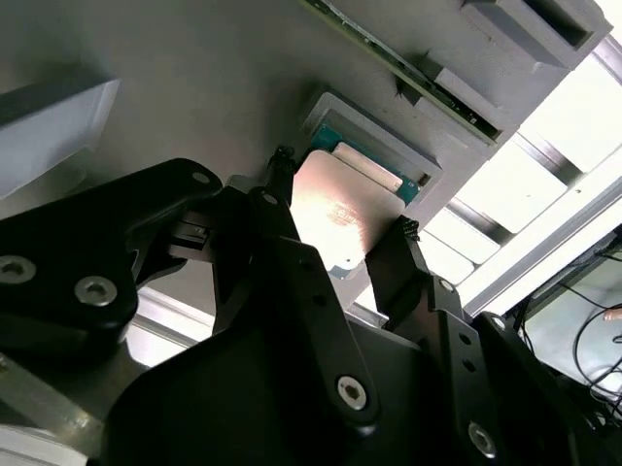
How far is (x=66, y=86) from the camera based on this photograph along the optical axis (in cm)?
12.8

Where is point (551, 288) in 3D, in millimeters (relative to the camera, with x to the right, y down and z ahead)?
(695, 166, 1096)

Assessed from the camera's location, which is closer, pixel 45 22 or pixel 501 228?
pixel 45 22

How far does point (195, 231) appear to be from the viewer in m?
0.106

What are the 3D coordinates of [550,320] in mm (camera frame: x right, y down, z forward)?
(736, 274, 1165)

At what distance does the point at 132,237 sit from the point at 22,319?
30 millimetres

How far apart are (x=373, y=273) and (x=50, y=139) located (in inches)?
4.82

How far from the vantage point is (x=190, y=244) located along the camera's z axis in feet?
0.354

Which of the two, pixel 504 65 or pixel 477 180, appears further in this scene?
pixel 477 180

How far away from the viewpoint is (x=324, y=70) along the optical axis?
0.143 metres

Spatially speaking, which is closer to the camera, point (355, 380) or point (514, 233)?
point (355, 380)

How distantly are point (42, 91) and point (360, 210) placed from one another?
0.369 ft

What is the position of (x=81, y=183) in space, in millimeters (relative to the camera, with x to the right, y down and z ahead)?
(-102, -21, 170)

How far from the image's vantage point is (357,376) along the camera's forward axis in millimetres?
66

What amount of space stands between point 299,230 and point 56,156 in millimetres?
92

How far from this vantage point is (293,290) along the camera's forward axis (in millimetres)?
78

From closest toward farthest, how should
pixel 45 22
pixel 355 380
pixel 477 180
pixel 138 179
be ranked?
pixel 355 380, pixel 138 179, pixel 45 22, pixel 477 180

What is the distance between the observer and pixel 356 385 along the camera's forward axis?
6.4cm

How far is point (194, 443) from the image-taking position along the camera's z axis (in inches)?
2.06

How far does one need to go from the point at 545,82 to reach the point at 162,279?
192mm

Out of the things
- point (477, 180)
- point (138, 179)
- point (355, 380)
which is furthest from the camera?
point (477, 180)

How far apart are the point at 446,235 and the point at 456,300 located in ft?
0.267

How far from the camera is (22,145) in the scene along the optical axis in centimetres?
11.1
